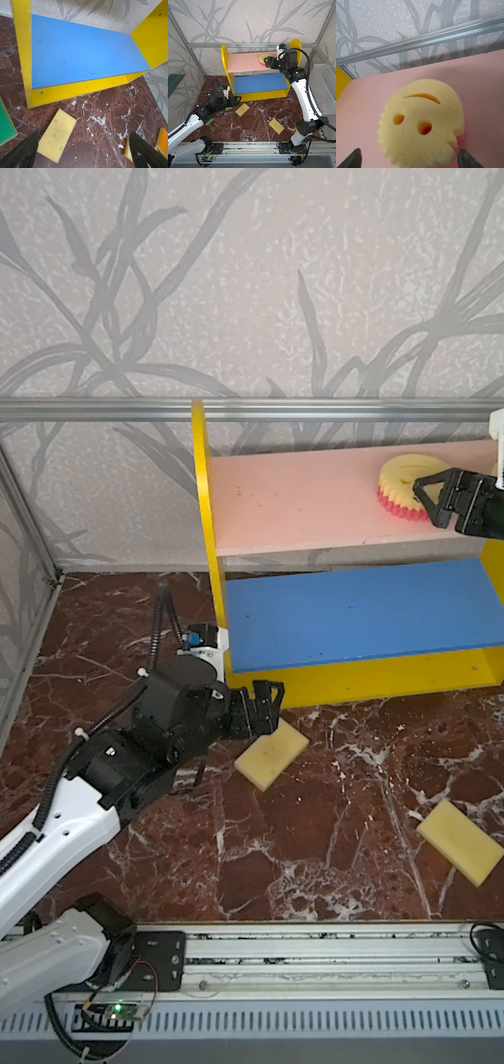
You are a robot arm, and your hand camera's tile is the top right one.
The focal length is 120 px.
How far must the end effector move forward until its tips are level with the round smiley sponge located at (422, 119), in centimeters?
2.4
